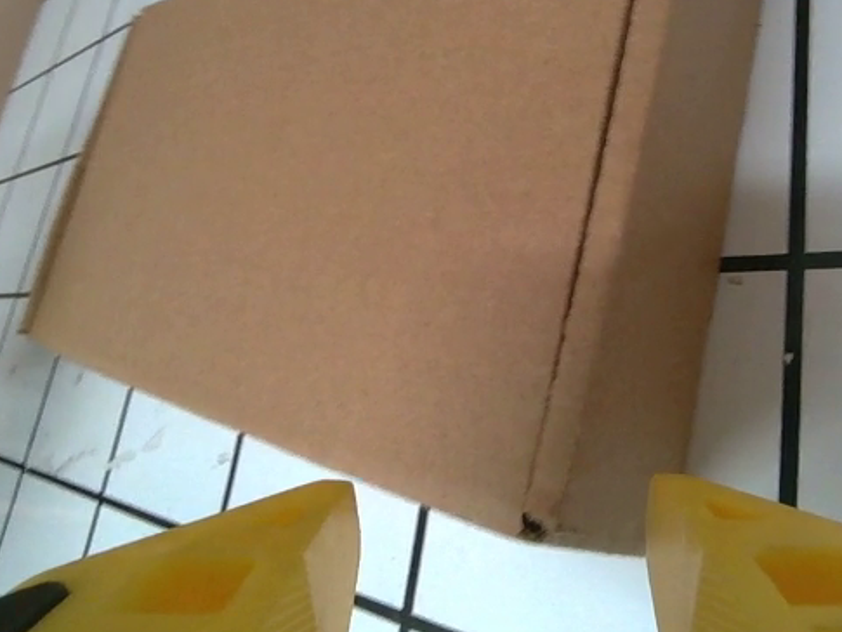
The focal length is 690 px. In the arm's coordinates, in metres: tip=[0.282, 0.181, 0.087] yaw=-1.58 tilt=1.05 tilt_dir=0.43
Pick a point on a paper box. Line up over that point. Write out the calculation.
Paper box: at (403, 171)
Going straight down, the gripper lands at: (715, 538)
Offset right in the image ≈ -0.044 m
Offset up in the image ≈ 0.084 m
Image right, in the arm's axes = (cos(yaw), sin(yaw)) = (cos(-1.58), sin(-1.58)) = (-0.009, -1.000)
Image up, in the arm's axes = (-sin(yaw), cos(yaw)) = (1.000, -0.009)
Move = offset right × image right + offset up × image up = -0.044 × (-0.009, -1.000) + 0.084 × (1.000, -0.009) = (0.084, 0.043) m
New position = tip + move = (0.282, 0.181) + (0.084, 0.043) = (0.366, 0.224) m
Length of the move = √(0.084² + 0.043²) = 0.094 m
Lined up to begin with (within 0.02 m)? 0.094 ≥ 0.02, so no
